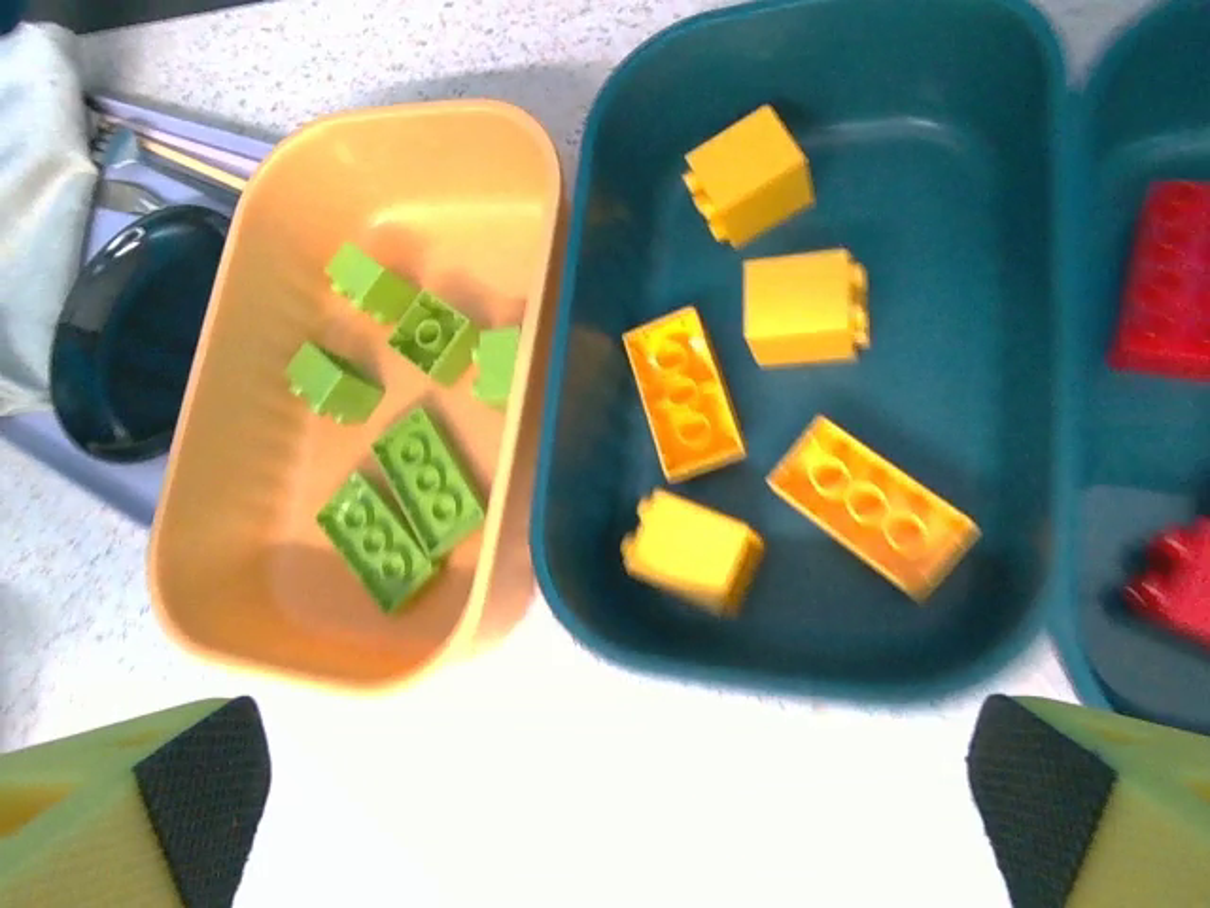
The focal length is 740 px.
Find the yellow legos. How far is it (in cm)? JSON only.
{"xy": [685, 396], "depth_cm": 29.4}
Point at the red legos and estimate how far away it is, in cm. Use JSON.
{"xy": [1158, 275], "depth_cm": 24.8}
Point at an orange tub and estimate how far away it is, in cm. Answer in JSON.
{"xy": [267, 549], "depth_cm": 35.5}
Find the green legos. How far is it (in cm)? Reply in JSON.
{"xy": [407, 500], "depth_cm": 33.6}
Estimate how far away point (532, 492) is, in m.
0.28
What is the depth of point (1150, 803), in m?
0.06
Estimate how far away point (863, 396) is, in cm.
28.9
